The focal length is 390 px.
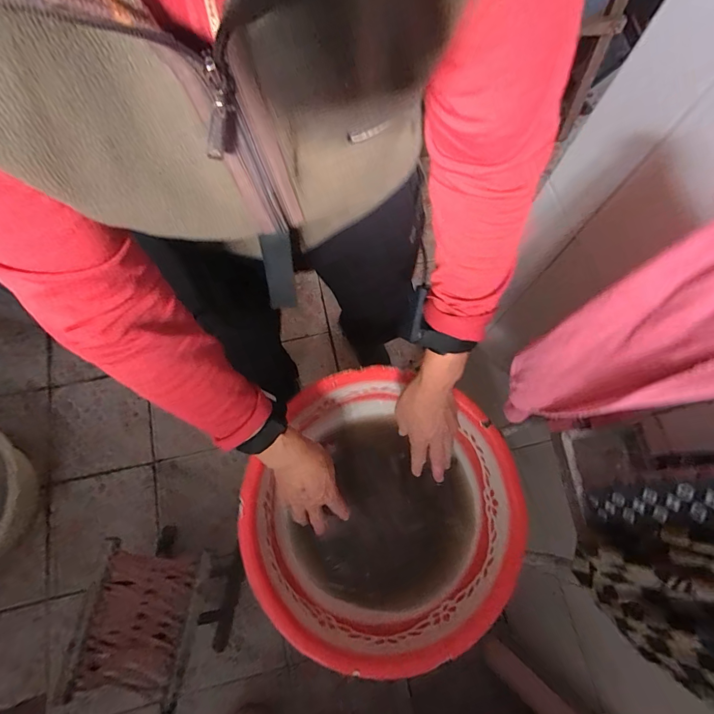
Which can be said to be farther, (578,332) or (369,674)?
(369,674)

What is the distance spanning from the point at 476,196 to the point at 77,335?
326 millimetres

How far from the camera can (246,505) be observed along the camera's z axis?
52.5cm

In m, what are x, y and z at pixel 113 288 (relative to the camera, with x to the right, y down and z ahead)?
(-0.172, -0.048, 0.280)

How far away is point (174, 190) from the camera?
0.771 feet

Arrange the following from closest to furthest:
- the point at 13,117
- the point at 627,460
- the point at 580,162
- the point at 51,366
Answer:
the point at 13,117 < the point at 627,460 < the point at 580,162 < the point at 51,366

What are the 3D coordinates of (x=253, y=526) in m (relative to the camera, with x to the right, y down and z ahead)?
(-0.138, 0.226, 0.525)

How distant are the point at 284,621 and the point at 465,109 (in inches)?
22.17

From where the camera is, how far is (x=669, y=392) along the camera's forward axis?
0.279 metres

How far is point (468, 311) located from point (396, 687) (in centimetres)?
107.5

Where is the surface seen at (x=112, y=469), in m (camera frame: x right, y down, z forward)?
(-0.717, 0.333, 1.159)

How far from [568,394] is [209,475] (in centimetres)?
103.8

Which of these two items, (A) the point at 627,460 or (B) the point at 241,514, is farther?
(B) the point at 241,514

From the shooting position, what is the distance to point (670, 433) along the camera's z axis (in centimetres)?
43.0

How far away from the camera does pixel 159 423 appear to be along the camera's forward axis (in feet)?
3.993

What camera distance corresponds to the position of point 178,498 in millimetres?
1148

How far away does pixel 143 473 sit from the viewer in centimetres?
116.9

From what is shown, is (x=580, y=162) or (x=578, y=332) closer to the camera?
(x=578, y=332)

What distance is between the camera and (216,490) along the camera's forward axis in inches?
45.22

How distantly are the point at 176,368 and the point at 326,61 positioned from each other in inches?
9.98

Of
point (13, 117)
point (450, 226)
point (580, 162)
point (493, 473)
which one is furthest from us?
point (493, 473)

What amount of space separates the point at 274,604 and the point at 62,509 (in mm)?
963

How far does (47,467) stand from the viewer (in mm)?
1157
